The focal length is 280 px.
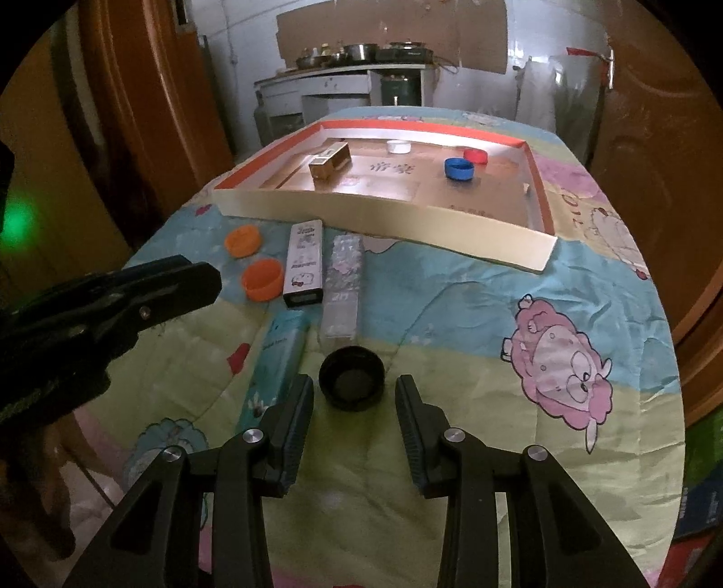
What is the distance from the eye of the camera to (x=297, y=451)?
0.082 meters

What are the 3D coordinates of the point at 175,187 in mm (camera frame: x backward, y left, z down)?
(-291, 244, -164)

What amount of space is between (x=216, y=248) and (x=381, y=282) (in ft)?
0.496

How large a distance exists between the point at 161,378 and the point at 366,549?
153mm

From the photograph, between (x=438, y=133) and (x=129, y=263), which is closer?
(x=129, y=263)

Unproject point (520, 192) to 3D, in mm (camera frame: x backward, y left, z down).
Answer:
(-222, -161, -115)

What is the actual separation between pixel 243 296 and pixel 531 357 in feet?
0.600

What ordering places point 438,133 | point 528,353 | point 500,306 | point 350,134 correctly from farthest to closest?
point 350,134, point 438,133, point 500,306, point 528,353

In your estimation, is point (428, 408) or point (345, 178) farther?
point (345, 178)

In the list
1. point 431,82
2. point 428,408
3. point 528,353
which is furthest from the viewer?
point 431,82

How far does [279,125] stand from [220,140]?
6.157 feet

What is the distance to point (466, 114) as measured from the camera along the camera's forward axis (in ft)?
1.555

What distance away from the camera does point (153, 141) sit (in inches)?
9.12

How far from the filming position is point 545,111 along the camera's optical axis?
0.846 m

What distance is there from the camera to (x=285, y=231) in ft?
0.724

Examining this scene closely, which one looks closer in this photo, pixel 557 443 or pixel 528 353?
pixel 557 443

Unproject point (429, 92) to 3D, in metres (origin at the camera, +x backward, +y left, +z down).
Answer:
(-1.328, -0.461, -1.383)

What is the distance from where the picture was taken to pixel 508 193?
222mm

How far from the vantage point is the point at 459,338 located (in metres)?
0.141

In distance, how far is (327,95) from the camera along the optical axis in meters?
1.594

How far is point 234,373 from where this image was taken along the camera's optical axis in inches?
5.66

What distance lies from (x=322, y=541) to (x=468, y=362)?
0.359 feet

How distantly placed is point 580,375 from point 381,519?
0.128 meters
